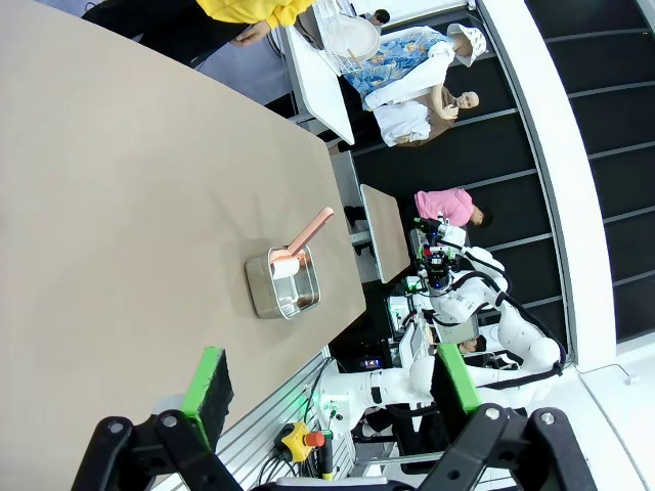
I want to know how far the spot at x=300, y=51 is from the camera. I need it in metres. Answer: ~1.25 m.
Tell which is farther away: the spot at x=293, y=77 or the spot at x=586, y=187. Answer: The spot at x=586, y=187.
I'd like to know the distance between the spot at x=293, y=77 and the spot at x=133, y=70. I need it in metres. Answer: ~0.87 m.
